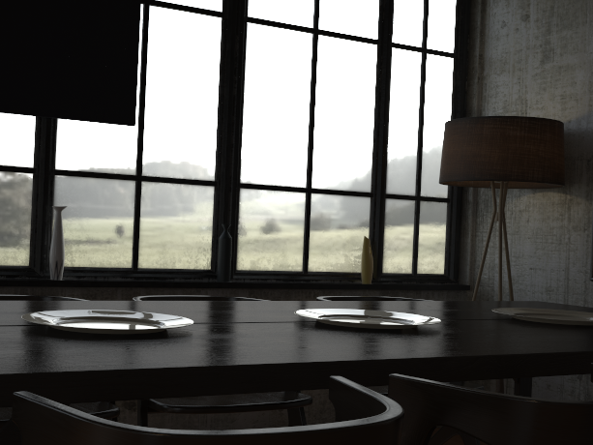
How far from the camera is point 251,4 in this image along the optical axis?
17.6 feet

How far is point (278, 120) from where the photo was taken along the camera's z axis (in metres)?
5.48

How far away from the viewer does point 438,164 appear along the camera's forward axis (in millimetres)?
6199

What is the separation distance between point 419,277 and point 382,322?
298 cm

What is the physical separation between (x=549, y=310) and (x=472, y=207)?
7.80 ft

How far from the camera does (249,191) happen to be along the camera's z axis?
5367mm

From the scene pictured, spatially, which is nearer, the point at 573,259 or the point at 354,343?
the point at 354,343

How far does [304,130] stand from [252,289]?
111cm

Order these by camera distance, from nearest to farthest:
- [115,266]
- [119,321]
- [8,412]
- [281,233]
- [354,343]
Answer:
1. [354,343]
2. [119,321]
3. [8,412]
4. [115,266]
5. [281,233]

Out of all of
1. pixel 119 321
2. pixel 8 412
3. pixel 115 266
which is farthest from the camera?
pixel 115 266

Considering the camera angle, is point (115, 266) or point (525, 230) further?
point (525, 230)

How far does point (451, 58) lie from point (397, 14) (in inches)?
21.9

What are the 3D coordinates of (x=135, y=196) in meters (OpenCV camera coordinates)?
(-0.94, -0.15, 4.95)

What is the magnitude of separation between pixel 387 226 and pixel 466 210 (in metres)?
0.68

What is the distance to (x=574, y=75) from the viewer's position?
5.59 metres

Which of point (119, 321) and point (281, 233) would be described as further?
point (281, 233)

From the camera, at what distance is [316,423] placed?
5.54 meters

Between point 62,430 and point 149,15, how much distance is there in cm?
389

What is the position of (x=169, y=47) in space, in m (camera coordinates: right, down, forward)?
(-0.75, -1.04, 5.06)

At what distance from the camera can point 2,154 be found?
454cm

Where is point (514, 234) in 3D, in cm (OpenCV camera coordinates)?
(146, 8, 595)

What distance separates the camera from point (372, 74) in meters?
5.87

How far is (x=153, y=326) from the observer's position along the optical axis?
8.73 ft
